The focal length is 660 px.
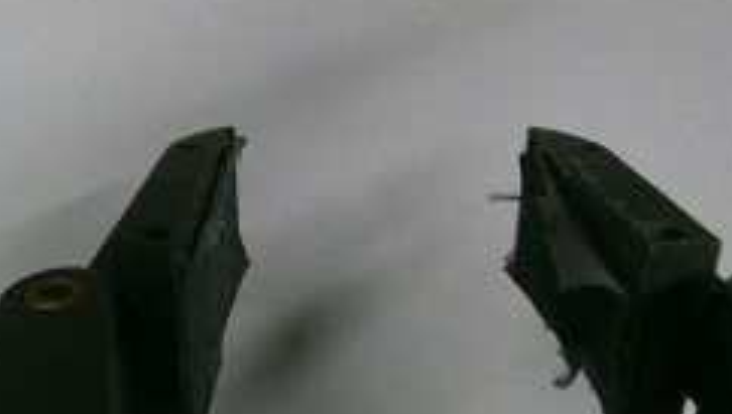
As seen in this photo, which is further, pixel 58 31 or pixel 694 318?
pixel 58 31

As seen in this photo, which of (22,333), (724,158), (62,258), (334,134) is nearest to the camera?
(22,333)

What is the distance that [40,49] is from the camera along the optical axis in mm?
142

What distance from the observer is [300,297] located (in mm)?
137

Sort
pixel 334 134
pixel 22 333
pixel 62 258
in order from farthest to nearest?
pixel 334 134 > pixel 62 258 > pixel 22 333

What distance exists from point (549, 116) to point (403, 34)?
42 mm

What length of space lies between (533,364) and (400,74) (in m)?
0.073

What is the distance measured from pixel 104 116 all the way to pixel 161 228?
77 millimetres

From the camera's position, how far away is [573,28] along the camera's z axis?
0.585 feet

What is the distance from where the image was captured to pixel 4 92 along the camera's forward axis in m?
0.137

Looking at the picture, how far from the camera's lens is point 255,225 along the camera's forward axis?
0.459 feet

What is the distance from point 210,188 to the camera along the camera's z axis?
8.6 cm

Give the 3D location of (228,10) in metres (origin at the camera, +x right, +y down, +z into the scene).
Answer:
(-0.034, -0.048, 0.157)

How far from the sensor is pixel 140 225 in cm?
7.6

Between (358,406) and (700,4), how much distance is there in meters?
0.152

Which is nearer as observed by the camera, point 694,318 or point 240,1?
point 694,318

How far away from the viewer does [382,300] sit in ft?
0.462

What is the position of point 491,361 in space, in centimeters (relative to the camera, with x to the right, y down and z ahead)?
(2.6, 3.2, 14.2)

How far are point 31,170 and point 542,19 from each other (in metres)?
0.133

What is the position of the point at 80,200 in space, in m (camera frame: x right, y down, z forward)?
(-0.059, -0.001, 0.133)

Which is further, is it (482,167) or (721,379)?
(482,167)

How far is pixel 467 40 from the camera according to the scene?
169 millimetres

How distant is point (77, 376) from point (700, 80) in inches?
6.96
